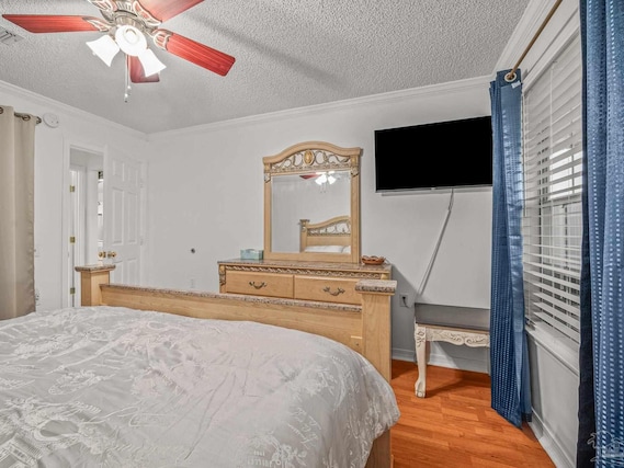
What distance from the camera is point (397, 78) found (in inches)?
105

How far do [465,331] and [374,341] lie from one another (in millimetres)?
1254

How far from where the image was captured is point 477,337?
2.21m

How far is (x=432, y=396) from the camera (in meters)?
2.32

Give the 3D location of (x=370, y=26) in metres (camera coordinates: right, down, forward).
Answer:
(0.36, -1.31, 1.96)

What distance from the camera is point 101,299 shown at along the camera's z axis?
1.97 meters

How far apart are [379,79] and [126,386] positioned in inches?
109

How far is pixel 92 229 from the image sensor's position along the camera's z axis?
450 cm

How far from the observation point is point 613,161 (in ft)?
2.72

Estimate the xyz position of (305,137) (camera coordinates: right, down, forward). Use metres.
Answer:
(-0.08, -1.04, 3.32)

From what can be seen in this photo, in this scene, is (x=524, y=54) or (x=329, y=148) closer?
(x=524, y=54)

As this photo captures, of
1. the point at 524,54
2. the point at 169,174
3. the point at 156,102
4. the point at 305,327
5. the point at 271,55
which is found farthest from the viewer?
the point at 169,174

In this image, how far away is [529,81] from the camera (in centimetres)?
198

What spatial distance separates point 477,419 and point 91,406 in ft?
7.18

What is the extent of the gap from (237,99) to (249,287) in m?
1.85

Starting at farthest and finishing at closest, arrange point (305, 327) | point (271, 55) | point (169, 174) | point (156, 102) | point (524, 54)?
point (169, 174)
point (156, 102)
point (271, 55)
point (524, 54)
point (305, 327)

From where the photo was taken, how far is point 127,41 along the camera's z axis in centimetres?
150

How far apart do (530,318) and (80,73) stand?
3.79 m

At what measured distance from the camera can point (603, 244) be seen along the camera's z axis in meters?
0.89

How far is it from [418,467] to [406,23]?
8.33ft

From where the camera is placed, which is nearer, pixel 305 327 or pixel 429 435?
pixel 305 327

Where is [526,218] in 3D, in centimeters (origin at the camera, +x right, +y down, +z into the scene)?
(140, -10, 209)

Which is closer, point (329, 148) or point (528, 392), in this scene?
point (528, 392)
